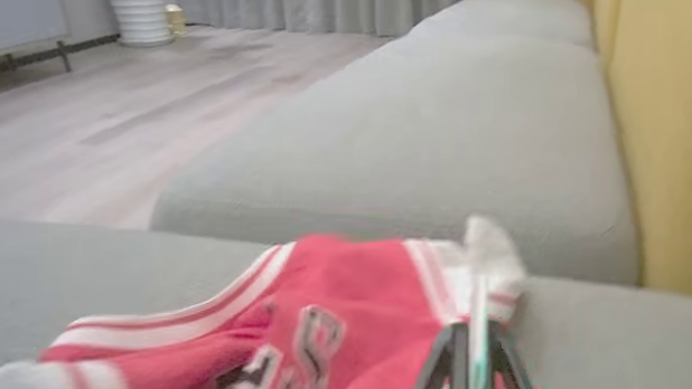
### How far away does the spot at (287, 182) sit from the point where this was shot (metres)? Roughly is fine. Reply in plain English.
In camera coordinates, the spot at (287, 182) has a depth of 0.65 m.

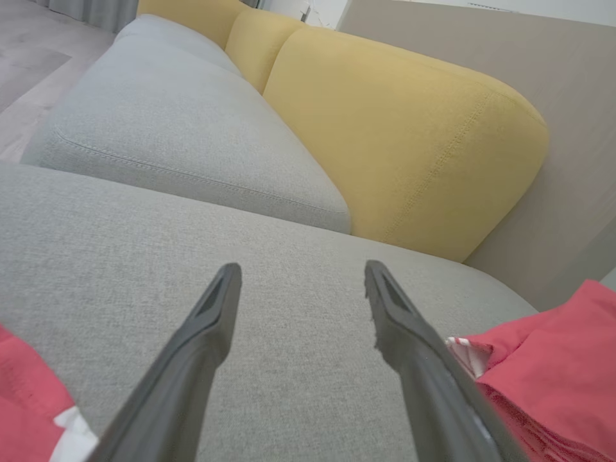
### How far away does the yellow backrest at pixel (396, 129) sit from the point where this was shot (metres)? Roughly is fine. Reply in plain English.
In camera coordinates, the yellow backrest at pixel (396, 129) has a depth of 0.67 m.

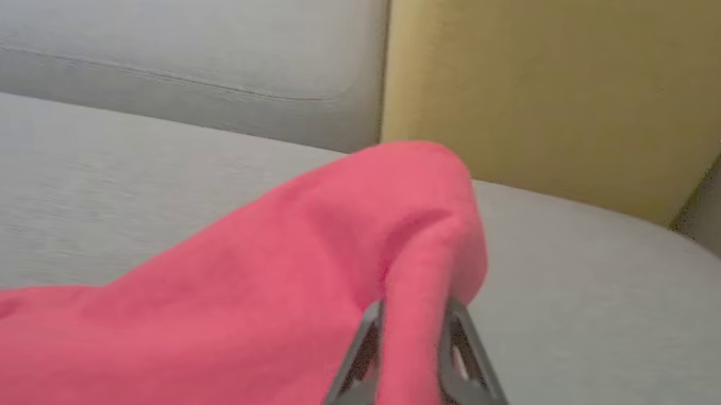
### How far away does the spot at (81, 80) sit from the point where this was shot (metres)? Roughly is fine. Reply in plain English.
In camera coordinates, the spot at (81, 80) has a depth of 0.51 m.

